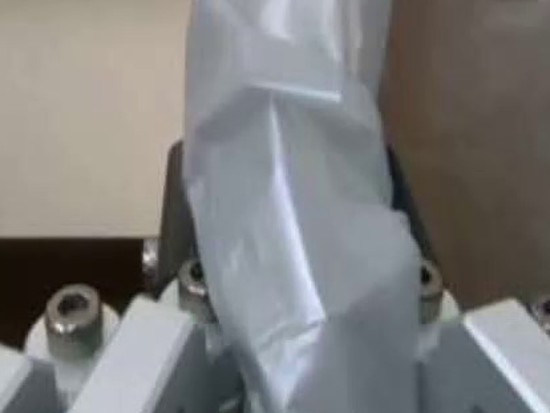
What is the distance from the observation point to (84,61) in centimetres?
28.8

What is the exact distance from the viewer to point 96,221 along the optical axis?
0.33 meters

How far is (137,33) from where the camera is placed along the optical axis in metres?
0.28

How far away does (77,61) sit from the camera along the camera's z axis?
28.8 centimetres

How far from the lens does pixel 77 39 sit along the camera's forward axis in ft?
0.93

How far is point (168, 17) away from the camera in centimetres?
27.9
